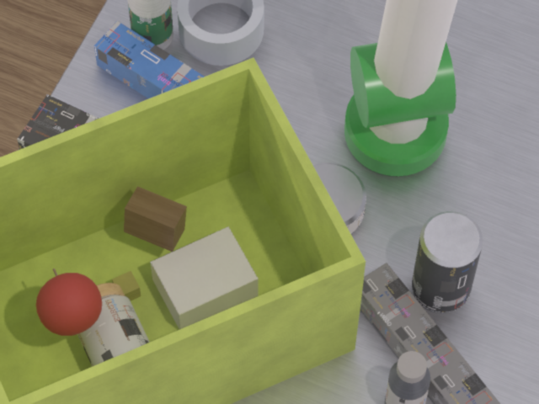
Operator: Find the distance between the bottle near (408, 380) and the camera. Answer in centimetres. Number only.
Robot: 184
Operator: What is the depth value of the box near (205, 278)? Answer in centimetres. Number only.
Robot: 195
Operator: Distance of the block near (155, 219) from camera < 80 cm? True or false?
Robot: False
